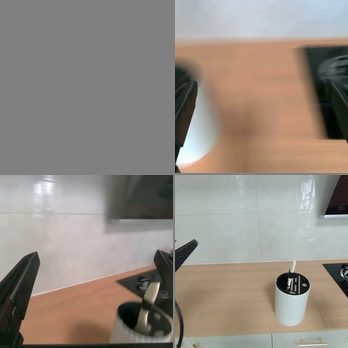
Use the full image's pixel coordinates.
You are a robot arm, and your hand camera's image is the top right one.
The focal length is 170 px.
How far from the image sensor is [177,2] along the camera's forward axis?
0.645 metres

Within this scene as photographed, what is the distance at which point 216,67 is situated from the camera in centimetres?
66.9

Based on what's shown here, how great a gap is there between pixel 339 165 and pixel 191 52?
0.682 m

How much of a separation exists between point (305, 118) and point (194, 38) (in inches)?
23.13

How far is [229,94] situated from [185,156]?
0.836ft

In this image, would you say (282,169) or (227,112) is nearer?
(282,169)

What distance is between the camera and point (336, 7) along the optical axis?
0.683 meters

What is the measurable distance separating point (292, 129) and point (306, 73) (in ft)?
0.760

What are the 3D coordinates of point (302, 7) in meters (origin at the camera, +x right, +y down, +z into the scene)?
(0.156, -0.305, 0.677)

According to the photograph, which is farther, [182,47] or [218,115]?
[182,47]

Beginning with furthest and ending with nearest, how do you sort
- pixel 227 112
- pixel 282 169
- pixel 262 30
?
pixel 262 30, pixel 227 112, pixel 282 169

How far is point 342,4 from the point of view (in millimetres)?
675

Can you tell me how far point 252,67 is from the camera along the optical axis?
0.656 m

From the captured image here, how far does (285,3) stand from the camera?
656 mm

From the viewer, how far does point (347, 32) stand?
0.758 metres

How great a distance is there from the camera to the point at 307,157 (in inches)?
16.64

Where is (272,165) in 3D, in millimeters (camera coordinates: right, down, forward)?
(25, 189, 407)

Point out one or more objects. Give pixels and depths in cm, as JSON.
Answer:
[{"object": "holder", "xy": [199, 128], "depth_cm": 39.3}]
